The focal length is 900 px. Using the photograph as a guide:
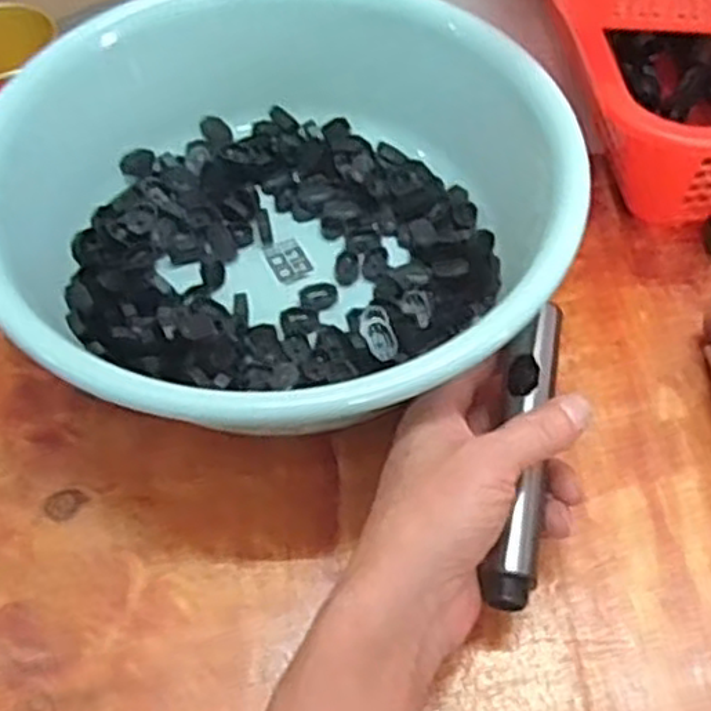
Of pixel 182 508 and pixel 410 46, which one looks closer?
pixel 182 508

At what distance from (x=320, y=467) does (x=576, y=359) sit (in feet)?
0.503

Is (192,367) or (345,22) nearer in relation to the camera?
(192,367)

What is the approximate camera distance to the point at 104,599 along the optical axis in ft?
1.387

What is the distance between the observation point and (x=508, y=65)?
487mm

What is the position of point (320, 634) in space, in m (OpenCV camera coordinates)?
(-0.013, 0.106, 0.344)

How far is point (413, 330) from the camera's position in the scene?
0.472m

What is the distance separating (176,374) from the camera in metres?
0.459

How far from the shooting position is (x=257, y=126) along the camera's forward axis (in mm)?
573

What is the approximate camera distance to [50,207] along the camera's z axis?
1.645 feet

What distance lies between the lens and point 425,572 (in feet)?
1.139

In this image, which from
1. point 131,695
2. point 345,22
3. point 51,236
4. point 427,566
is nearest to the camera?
point 427,566

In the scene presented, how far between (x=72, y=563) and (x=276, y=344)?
0.151 meters

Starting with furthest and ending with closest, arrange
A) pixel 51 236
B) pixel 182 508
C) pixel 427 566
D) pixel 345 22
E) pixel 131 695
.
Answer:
pixel 345 22 → pixel 51 236 → pixel 182 508 → pixel 131 695 → pixel 427 566

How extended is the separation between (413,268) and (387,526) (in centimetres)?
20.0

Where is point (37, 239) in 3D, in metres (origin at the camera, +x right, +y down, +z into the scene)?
(-0.168, -0.061, 0.483)

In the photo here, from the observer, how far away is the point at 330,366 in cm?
46.0

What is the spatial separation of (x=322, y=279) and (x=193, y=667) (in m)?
0.222

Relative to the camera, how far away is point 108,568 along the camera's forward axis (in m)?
0.431

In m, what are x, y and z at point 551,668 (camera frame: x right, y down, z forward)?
(0.088, 0.140, 0.400)

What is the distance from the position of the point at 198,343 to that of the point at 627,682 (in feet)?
0.868

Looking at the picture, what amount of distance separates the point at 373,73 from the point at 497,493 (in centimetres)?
30.3

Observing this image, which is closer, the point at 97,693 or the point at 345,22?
the point at 97,693
